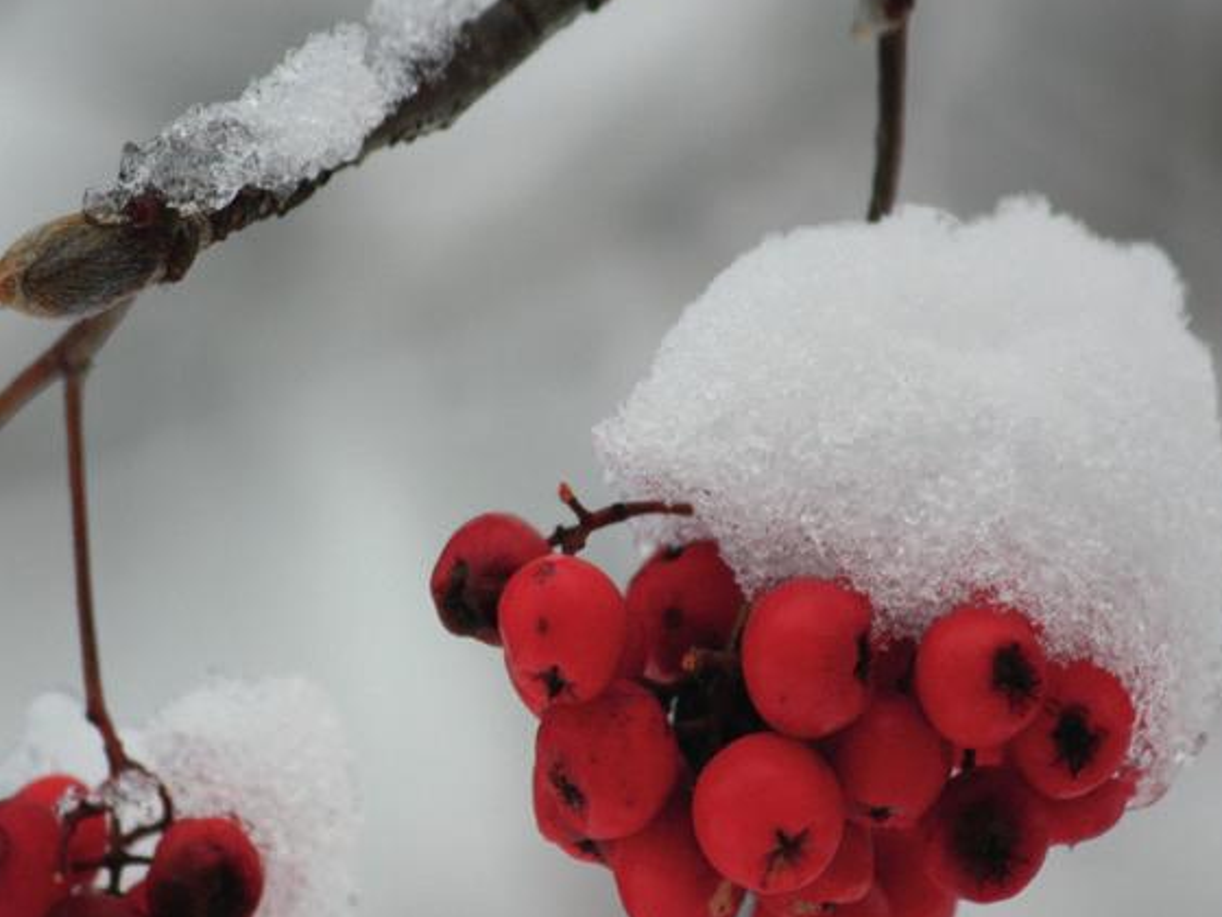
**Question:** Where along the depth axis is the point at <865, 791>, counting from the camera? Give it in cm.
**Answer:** It's roughly 11.4 centimeters from the lens.

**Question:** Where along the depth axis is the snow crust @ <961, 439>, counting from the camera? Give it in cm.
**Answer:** It's roughly 12.0 centimeters from the lens.

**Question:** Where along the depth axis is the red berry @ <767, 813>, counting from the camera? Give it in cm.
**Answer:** It's roughly 11.0 centimeters from the lens.

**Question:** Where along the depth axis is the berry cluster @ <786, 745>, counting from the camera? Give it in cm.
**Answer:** It's roughly 11.2 centimeters from the lens.

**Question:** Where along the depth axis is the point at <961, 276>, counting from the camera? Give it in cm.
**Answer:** It's roughly 13.0 centimeters from the lens.

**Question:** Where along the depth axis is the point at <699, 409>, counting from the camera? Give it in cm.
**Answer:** It's roughly 12.2 centimeters from the lens.

